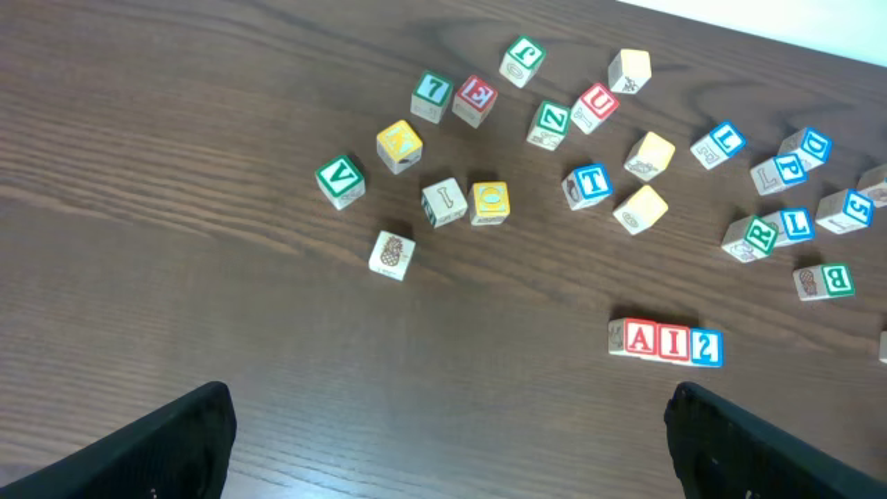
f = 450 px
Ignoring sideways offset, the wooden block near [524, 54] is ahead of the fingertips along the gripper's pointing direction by 15.7 in.
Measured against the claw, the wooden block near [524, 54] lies right.
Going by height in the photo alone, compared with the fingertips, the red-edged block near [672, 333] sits higher.
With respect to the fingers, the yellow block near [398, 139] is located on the left.
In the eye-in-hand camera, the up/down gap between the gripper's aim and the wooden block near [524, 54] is 2.0 in up.
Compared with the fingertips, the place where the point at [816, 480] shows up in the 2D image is lower.
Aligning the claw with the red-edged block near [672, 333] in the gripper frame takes 7.6 in right and 6.3 in down.
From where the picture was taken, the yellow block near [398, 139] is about 15.4 in away.
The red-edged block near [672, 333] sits 13.7 in from the gripper's fingertips.
